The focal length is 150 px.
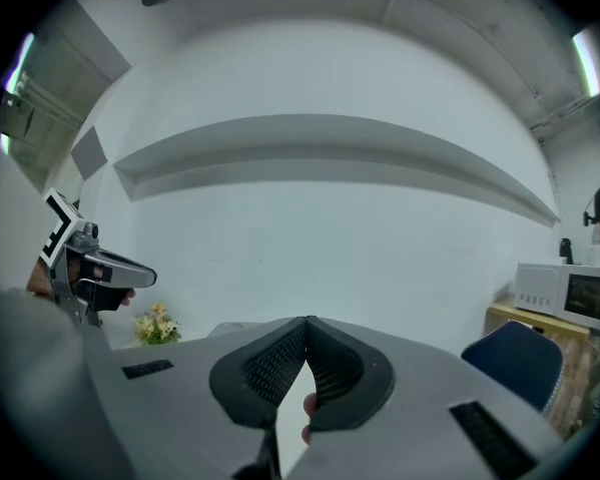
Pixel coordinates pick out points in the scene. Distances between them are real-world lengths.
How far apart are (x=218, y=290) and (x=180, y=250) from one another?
229 mm

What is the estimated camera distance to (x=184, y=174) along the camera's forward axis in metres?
0.537

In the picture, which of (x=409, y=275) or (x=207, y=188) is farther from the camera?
(x=207, y=188)

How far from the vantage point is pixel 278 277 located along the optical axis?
0.503 metres

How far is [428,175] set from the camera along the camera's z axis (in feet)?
1.683

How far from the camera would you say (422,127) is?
36.5 cm

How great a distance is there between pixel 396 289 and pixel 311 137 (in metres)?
0.635

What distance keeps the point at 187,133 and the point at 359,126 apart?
0.579 metres

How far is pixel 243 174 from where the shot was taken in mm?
529

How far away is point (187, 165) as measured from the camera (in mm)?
538

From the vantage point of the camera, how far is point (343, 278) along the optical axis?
496mm

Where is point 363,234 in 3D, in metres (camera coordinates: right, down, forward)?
(0.221, -0.018, 0.504)

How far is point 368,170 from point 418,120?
0.886ft

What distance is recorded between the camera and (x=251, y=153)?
0.533m

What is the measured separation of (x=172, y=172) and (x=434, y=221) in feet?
3.783

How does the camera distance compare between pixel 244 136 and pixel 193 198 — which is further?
pixel 193 198

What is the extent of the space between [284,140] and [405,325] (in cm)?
84.8

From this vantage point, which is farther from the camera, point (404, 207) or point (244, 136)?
point (404, 207)

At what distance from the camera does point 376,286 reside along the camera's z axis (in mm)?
491

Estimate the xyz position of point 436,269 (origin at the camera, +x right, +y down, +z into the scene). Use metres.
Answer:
(0.560, 0.118, 0.486)

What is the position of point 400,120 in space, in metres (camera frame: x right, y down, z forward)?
(0.326, -0.398, 0.367)
